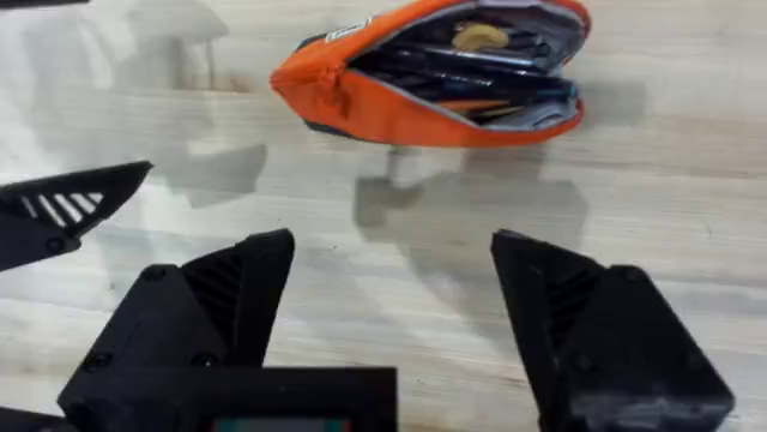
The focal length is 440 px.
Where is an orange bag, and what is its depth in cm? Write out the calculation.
Position in the image: (432, 72)
Edges: (272, 73), (560, 73)
Size in pixels = 560 - 272 = 288 px
True size ≈ 21.2 cm
Depth = focal length · true size / size in pixels = 440 · 21.2 / 288 = 32.4 cm
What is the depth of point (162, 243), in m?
0.431
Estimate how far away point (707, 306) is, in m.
0.367
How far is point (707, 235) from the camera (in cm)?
35.7
